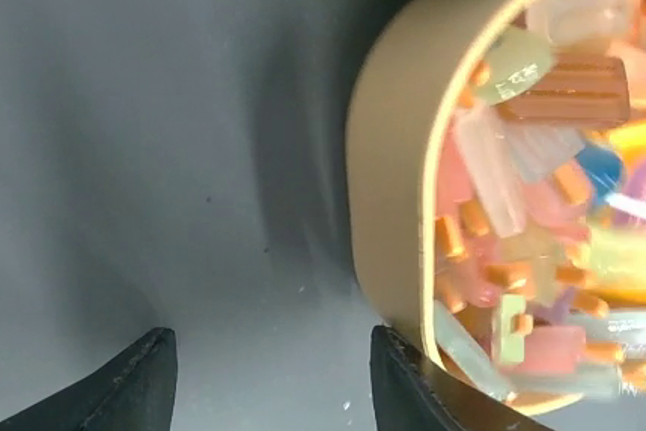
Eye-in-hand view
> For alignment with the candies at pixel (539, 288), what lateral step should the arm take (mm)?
right by 66
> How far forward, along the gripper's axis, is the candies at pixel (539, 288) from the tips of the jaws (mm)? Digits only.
8
